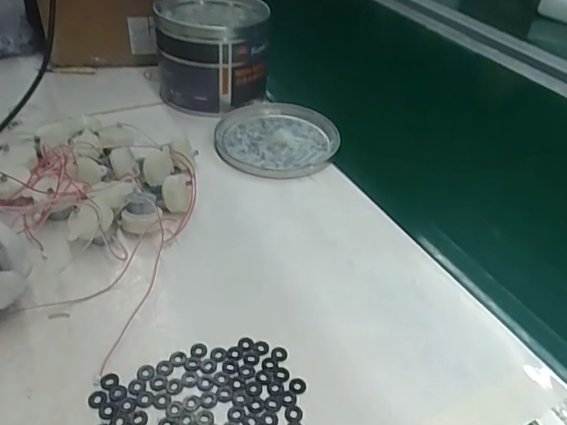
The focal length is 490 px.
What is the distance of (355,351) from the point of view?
13.01 inches

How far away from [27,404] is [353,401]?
19.3 cm

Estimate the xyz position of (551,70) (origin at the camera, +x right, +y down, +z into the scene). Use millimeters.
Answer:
(405, -215, 739)

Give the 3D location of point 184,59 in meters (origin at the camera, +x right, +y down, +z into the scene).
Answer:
(-0.105, -0.162, 0.518)

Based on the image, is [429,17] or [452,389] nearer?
[452,389]

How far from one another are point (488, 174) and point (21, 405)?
1.231m

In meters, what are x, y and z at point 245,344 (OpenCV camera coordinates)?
(-0.025, 0.088, 0.328)

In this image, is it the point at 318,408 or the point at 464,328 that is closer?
the point at 318,408

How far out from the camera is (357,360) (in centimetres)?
32.6

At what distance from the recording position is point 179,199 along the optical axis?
413mm

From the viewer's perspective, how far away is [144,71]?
61.4cm

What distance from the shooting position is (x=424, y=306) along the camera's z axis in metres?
0.370

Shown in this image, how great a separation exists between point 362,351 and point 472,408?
75 millimetres

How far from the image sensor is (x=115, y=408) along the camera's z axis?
0.289 m

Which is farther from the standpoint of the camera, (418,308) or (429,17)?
(429,17)

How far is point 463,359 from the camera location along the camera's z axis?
33.5 centimetres

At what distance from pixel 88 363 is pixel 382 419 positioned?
0.610ft

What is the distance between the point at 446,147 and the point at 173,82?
3.418ft

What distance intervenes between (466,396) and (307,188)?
22.9 cm

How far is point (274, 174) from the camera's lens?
18.73 inches

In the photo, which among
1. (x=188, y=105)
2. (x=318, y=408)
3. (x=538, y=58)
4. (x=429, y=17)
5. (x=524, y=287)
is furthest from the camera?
(x=524, y=287)

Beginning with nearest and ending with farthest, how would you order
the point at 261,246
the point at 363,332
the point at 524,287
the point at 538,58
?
the point at 363,332, the point at 261,246, the point at 538,58, the point at 524,287

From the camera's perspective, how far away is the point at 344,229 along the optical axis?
0.422 metres
